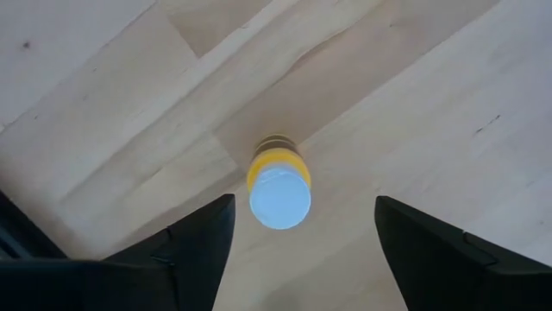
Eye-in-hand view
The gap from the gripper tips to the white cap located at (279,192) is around 1.6 cm.
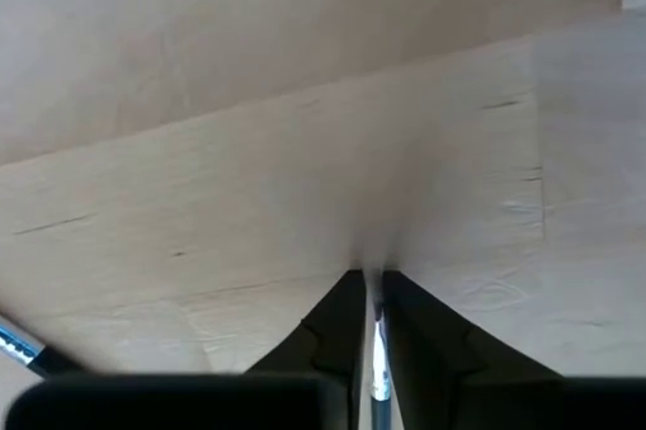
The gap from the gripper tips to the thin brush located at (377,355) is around 2.0 cm.
